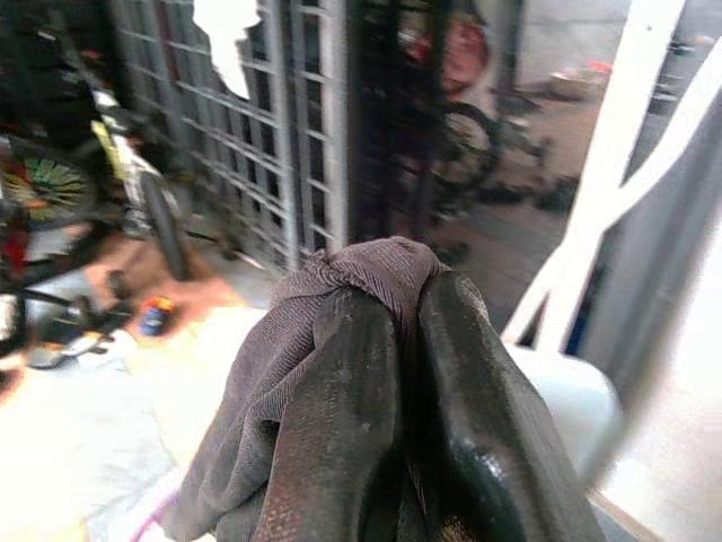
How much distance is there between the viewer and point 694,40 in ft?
1.664

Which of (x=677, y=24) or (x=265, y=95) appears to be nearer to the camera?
(x=677, y=24)

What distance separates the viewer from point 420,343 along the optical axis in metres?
0.075

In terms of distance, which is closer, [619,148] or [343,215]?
[619,148]

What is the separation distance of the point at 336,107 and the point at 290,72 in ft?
0.603

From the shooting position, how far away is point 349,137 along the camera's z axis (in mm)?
1010

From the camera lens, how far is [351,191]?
107.6 centimetres

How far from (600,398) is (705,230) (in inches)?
12.25

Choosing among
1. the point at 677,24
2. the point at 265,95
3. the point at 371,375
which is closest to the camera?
the point at 371,375

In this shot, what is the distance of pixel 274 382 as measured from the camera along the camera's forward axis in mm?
98

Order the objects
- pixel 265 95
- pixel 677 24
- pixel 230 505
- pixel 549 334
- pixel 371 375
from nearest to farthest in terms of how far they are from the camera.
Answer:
1. pixel 371 375
2. pixel 230 505
3. pixel 677 24
4. pixel 549 334
5. pixel 265 95

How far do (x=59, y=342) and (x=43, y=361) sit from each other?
6.3cm

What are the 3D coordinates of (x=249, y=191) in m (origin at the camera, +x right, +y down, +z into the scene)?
(-0.344, -0.234, 1.423)

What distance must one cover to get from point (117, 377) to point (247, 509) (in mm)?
1209

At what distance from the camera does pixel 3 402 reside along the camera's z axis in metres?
1.095

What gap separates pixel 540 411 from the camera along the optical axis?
0.061 m

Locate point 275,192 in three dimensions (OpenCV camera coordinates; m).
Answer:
(-0.241, -0.211, 1.305)

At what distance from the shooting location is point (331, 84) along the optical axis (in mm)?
968

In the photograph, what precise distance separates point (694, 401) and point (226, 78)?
1256 mm

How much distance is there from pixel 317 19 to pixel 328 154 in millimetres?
287

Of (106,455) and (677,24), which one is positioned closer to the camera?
(677,24)

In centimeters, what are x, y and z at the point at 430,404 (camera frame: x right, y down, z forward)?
(1.0, 2.0, 6.5)

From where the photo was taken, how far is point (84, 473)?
3.091 feet
